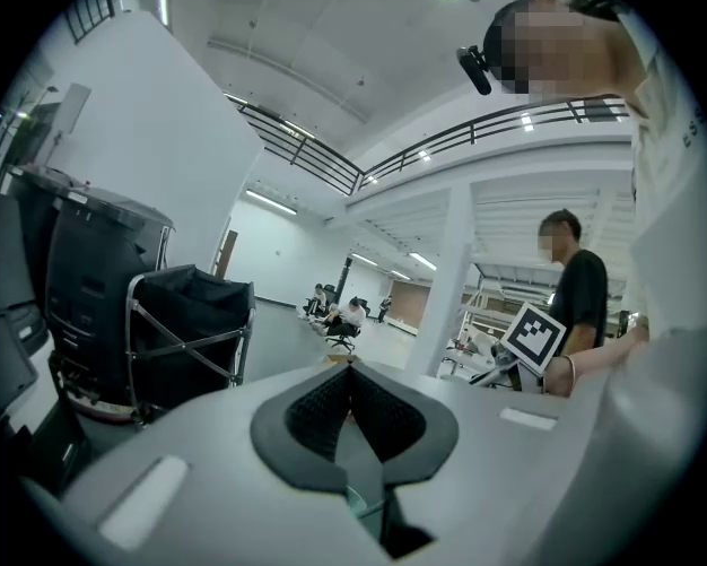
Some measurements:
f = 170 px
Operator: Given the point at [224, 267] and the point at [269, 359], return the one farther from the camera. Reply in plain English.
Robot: the point at [224, 267]
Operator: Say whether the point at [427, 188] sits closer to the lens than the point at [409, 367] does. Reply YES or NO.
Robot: NO
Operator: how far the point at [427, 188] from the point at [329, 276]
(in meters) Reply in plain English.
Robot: Around 3.47 metres, point to point.
